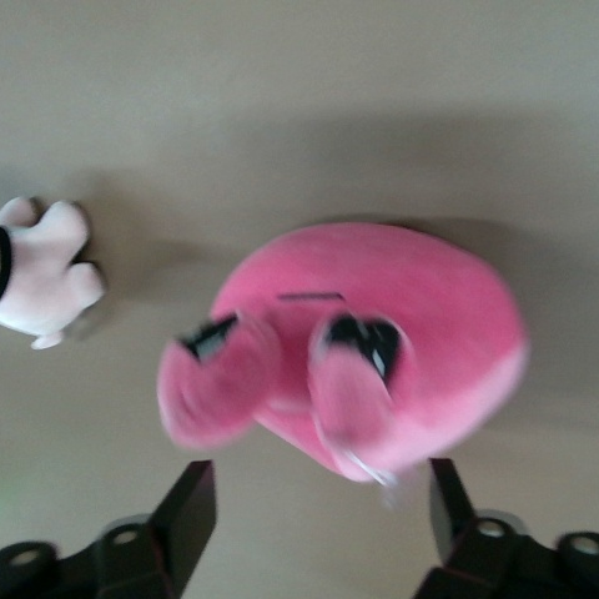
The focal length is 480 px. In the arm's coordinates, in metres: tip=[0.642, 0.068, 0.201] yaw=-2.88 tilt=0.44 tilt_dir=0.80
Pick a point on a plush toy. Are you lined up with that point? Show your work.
Plush toy: pixel (16, 277)
Where the gripper would land: (333, 459)
Offset right in the picture ≈ -0.329 m
Offset up in the picture ≈ 0.004 m
Picture right, in the arm's axes = (cos(yaw), sin(yaw)) = (cos(-2.88), sin(-2.88)) = (-0.966, -0.259)
Picture up, in the arm's axes = (-sin(yaw), cos(yaw)) = (0.259, -0.966)
Move = offset right · picture right + offset up · picture up = -0.329 · (-0.966, -0.259) + 0.004 · (0.259, -0.966) = (0.319, 0.081) m
Target = tip + move = (0.642, 0.068) + (0.319, 0.081) = (0.961, 0.149) m
Length of the move = √(0.319² + 0.081²) = 0.329 m
Lined up (within 0.02 m)? 0.329 ≥ 0.02, so no
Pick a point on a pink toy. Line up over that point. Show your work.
Pink toy: pixel (368, 342)
Where the gripper would land: (333, 459)
Offset right in the picture ≈ 0.009 m
Offset up in the picture ≈ 0.041 m
Picture right, in the arm's axes = (cos(yaw), sin(yaw)) = (cos(-2.88), sin(-2.88)) = (-0.966, -0.259)
Picture up, in the arm's axes = (-sin(yaw), cos(yaw)) = (0.259, -0.966)
Move = offset right · picture right + offset up · picture up = 0.009 · (-0.966, -0.259) + 0.041 · (0.259, -0.966) = (0.002, -0.042) m
Target = tip + move = (0.642, 0.068) + (0.002, -0.042) = (0.644, 0.026) m
Length of the move = √(0.002² + (-0.042)²) = 0.042 m
Lined up to begin with (within 0.02 m)? 0.042 ≥ 0.02, so no
